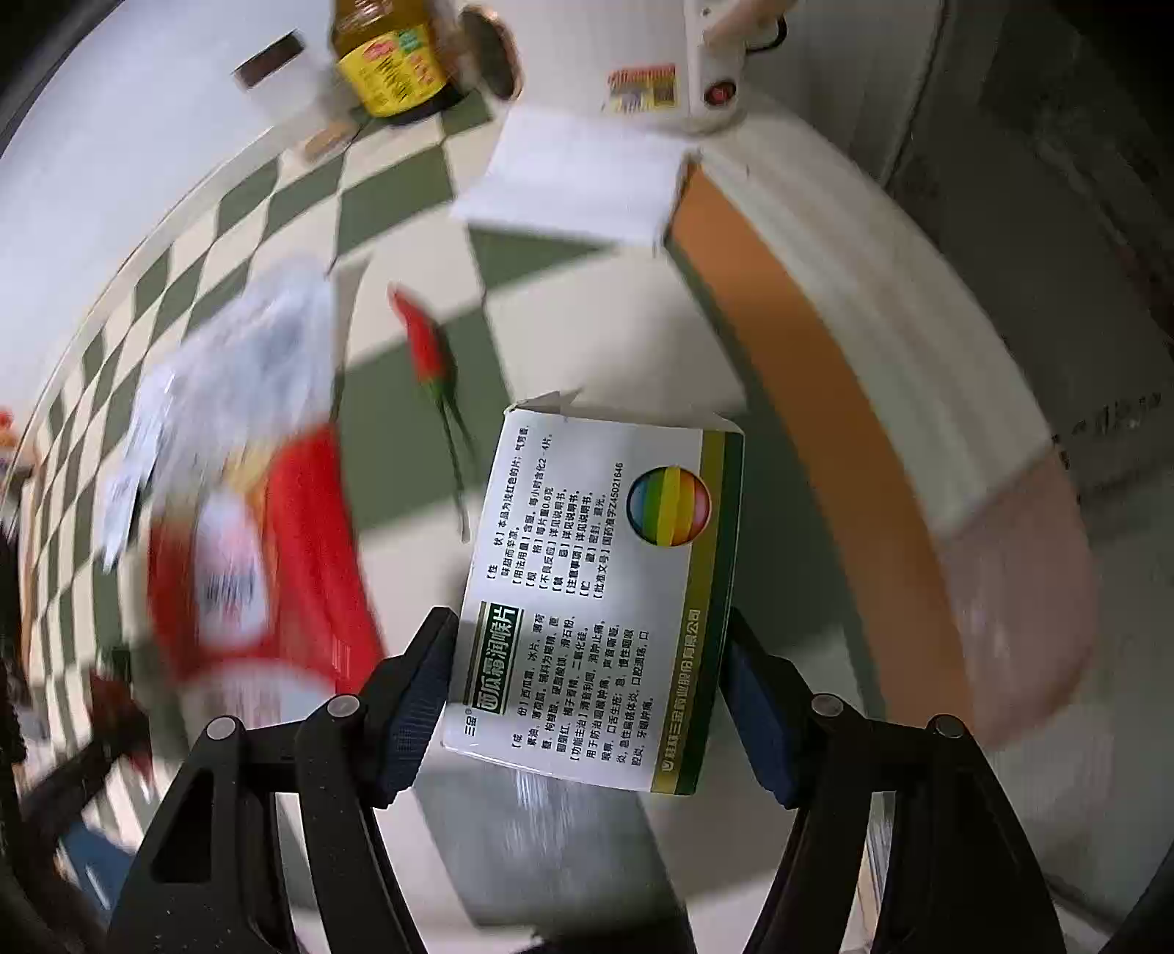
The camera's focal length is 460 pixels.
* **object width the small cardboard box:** 63 mm.
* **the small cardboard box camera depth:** 104 mm.
